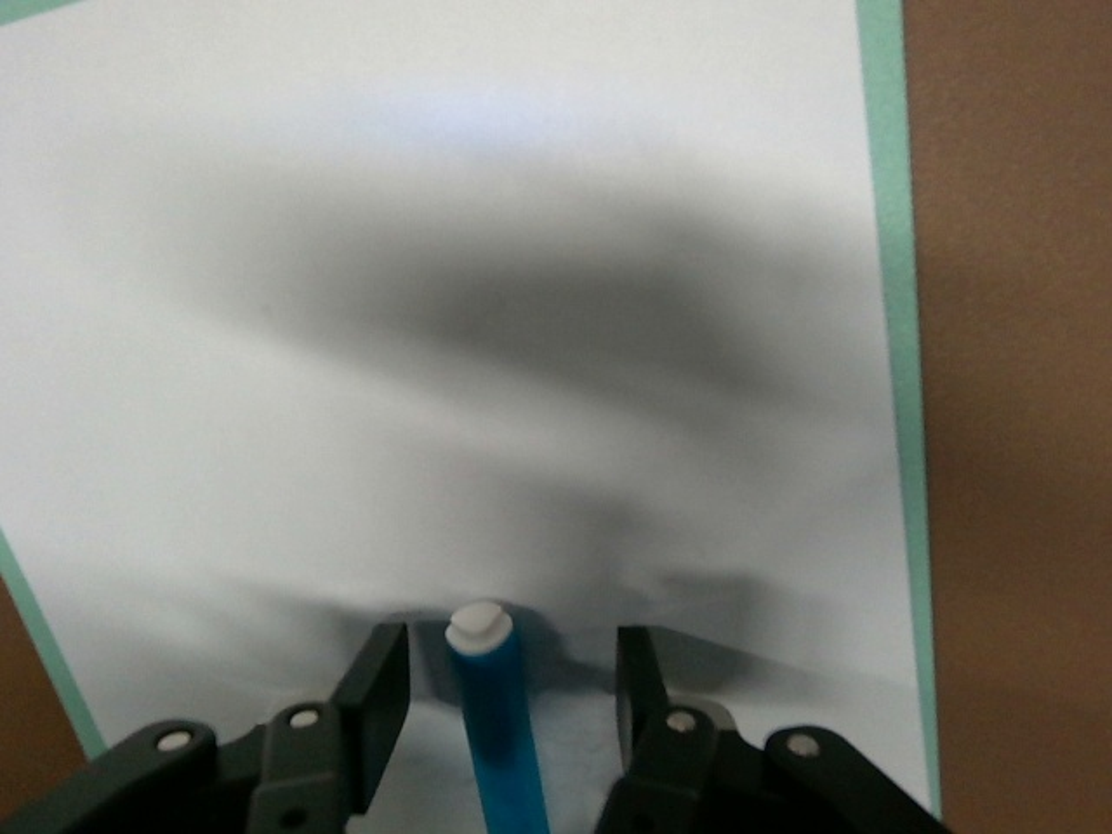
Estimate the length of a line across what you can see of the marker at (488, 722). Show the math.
Actual size: about 1.5 cm
Edges: (465, 726), (530, 715)
Apparent size = sqrt((530 - 465)^2 + (726 - 715)^2) = 66 px
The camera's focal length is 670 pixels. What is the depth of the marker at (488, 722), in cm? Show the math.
Depth = focal length * actual size / apparent size = 670 * 1.5 / 66 = 15.2 cm
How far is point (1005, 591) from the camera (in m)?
0.15
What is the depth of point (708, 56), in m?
0.12
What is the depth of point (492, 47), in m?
0.13
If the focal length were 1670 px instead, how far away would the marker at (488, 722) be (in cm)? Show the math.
Depth = focal length * actual size / apparent size = 1670 * 1.5 / 66 = 38.0 cm
